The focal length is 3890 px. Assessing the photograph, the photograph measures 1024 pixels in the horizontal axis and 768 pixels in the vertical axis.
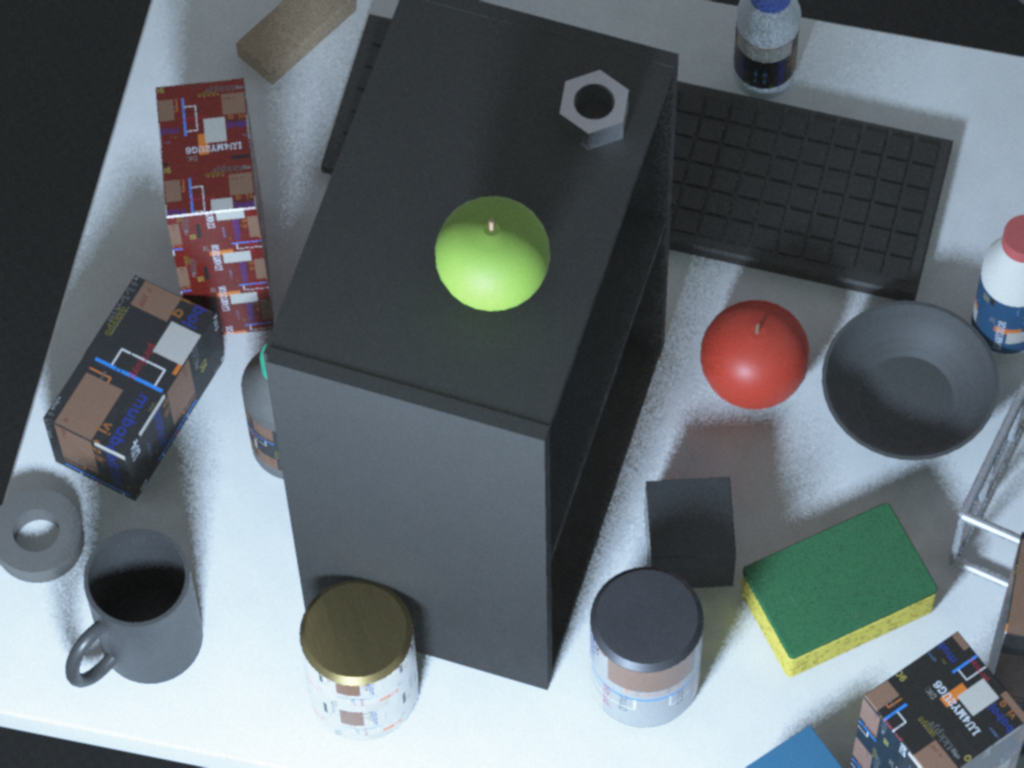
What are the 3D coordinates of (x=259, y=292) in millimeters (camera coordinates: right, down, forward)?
(-174, -63, 2684)

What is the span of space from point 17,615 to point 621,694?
42.1cm

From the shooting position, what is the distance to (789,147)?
109.30 inches

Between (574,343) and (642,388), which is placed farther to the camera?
(642,388)

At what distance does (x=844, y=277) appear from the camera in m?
2.73

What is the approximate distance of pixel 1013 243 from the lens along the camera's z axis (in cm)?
259.3

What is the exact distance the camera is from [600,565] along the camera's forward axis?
2.66 metres

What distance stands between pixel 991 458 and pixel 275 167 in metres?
0.57

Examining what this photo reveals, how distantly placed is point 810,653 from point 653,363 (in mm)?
249

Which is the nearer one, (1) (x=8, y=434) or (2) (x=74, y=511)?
(2) (x=74, y=511)

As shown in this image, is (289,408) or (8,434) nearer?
(289,408)

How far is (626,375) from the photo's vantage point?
8.885 feet

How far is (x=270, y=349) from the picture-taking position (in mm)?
2283

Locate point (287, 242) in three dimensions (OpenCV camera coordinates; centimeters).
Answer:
(-16.0, -10.1, 276.8)

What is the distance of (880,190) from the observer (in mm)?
2760

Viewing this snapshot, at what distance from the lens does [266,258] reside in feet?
8.90

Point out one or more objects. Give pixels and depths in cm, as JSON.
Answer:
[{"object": "can", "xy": [359, 659], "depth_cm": 251.2}]

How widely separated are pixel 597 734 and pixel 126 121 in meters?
0.58
